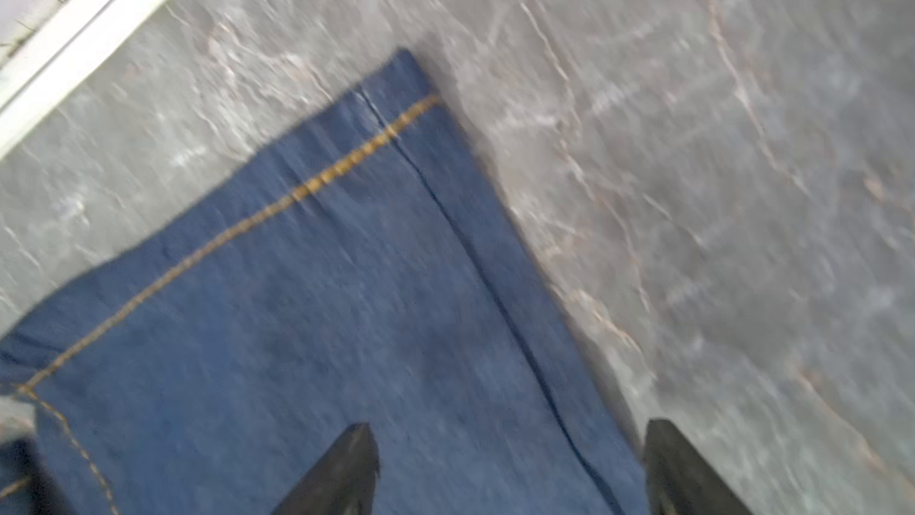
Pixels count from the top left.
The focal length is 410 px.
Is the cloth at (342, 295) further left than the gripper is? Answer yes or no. Yes.
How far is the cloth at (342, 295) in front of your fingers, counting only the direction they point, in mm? 31
